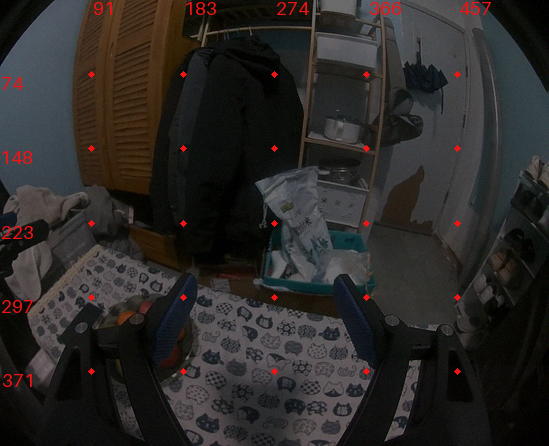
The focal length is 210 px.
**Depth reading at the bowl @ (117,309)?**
0.385 metres

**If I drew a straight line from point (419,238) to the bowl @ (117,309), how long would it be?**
1.972 metres

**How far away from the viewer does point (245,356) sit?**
0.356 metres

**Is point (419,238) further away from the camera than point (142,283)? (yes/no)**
yes

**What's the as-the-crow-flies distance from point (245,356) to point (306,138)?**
0.709 metres

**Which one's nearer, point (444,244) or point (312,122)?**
point (312,122)

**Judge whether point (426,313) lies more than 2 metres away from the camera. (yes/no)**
no

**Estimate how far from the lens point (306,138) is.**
0.728 metres

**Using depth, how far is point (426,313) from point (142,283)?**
1.307 metres

